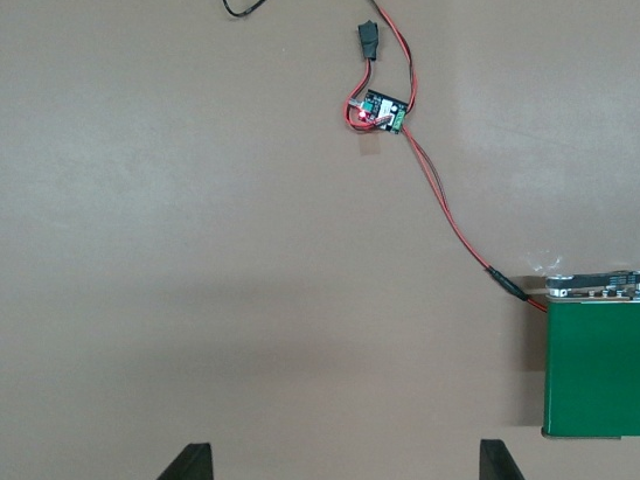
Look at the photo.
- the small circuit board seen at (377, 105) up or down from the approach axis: up
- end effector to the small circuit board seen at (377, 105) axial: 0.363 metres
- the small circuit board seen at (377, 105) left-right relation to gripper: right
